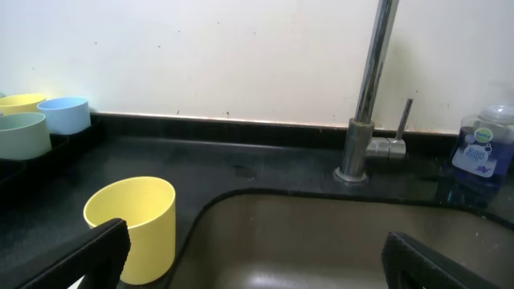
Operator question: is the faucet on the right of the gripper? Yes or no?

yes

How far to the side of the end effector does the yellow cup located at (x=136, y=200) lie?

left 12.9 centimetres

